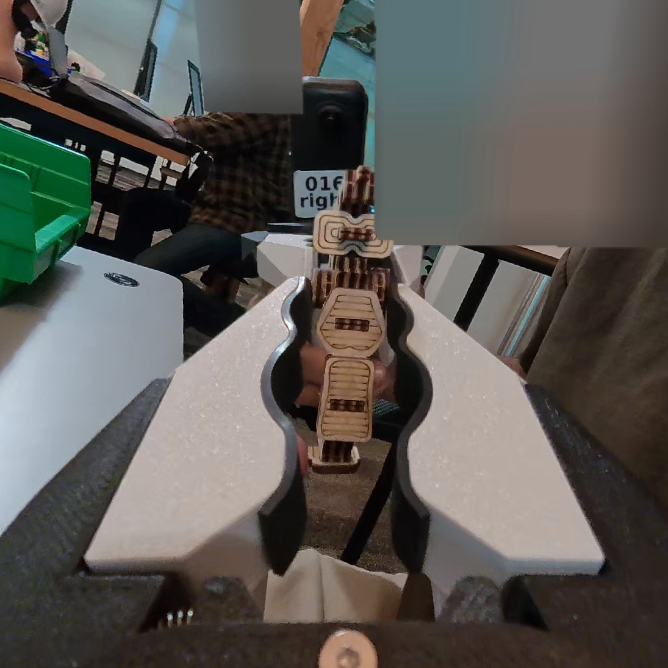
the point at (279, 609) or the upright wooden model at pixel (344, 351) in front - the upright wooden model at pixel (344, 351)
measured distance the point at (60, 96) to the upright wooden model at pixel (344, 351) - 166.7 cm
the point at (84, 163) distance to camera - 51.1 cm
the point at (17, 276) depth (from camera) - 35.8 cm
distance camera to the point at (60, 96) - 144.3 cm
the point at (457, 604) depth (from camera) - 5.9 cm
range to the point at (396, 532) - 8.0 cm
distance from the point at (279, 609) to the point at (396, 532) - 25.2 cm
